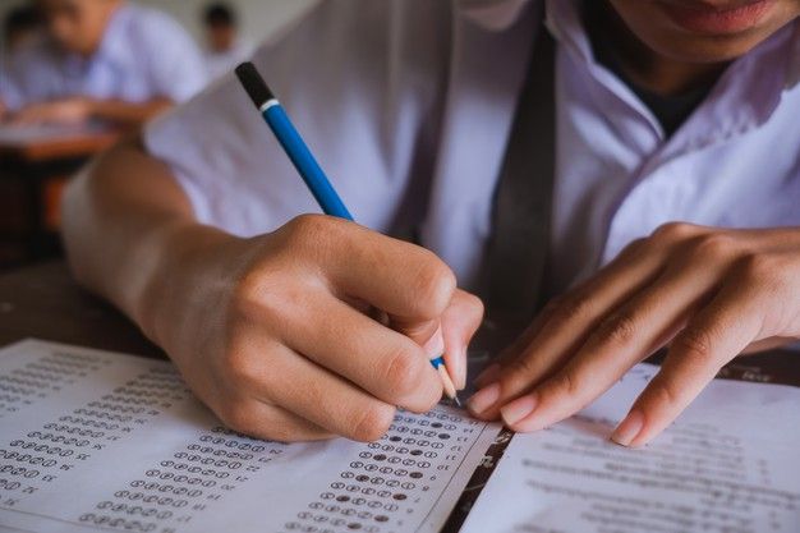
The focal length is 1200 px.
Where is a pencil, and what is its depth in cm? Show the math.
Pixel: (311, 169)
Opposite edges: (242, 64), (459, 404)
Size in the image = √((459 - 242)² + (404 - 64)²) = 403 px
True size ≈ 14.5 cm
Distance from the camera = focal length × true size / size in the image = 1200 × 14.5 / 403 = 43.2 cm
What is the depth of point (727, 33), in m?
0.455
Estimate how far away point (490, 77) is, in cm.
57.2
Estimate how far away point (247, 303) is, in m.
0.387
